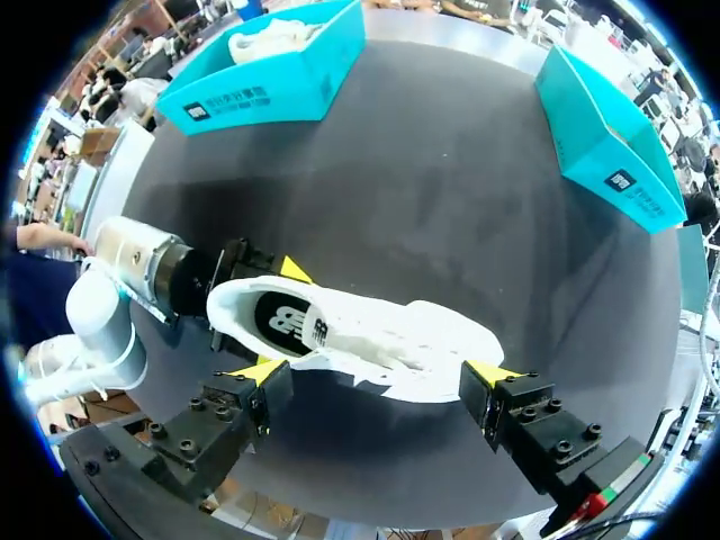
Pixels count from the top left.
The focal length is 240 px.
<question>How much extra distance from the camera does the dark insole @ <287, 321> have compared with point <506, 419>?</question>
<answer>0.171 metres</answer>
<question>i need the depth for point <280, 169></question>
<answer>0.307 metres</answer>
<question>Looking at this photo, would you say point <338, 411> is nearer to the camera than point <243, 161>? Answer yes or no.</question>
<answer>Yes</answer>
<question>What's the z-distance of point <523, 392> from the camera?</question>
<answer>0.063 metres</answer>
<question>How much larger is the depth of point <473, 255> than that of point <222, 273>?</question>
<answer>0.055 metres</answer>
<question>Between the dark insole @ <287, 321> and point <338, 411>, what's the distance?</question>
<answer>0.133 metres</answer>
